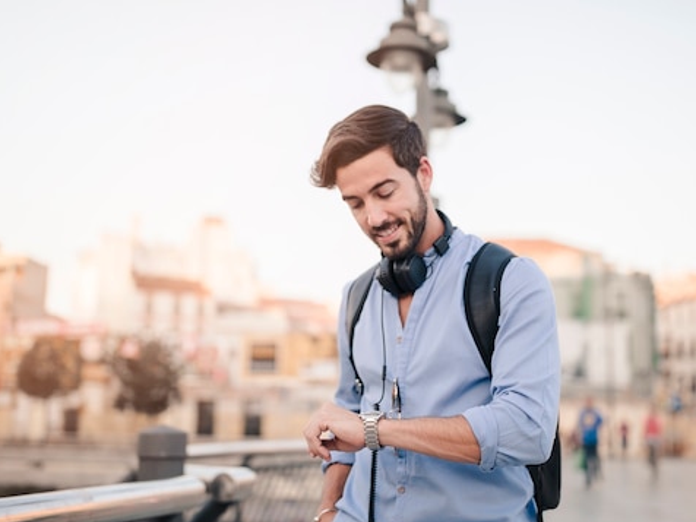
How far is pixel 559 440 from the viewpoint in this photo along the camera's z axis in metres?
1.74

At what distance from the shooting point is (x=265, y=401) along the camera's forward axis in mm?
55374

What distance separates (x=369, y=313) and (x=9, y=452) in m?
49.8

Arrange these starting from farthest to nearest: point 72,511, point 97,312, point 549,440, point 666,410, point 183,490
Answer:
point 97,312
point 666,410
point 183,490
point 72,511
point 549,440

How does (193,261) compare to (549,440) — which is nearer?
(549,440)

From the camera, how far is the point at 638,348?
2228 inches

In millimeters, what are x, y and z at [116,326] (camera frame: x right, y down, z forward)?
(-15470, 4396, 58197)

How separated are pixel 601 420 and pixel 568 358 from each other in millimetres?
40291

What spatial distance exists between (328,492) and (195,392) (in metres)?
56.5

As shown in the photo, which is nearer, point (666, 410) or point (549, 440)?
point (549, 440)

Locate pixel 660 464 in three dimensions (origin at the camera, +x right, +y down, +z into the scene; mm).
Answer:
(11522, 7504, 31380)

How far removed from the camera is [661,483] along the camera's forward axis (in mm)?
18992

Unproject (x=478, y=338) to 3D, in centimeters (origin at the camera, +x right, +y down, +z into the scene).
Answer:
(24, 14, 160)

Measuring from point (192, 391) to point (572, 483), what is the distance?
134 feet

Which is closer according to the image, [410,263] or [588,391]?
[410,263]

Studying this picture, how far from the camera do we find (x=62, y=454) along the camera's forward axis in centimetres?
4439

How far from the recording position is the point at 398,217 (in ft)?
5.59

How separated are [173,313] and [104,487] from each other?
5800 cm

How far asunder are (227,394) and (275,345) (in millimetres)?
4389

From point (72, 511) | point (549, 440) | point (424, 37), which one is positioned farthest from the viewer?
point (424, 37)

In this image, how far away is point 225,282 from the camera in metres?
65.0

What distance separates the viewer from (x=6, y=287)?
203 feet

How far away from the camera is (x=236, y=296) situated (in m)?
64.8
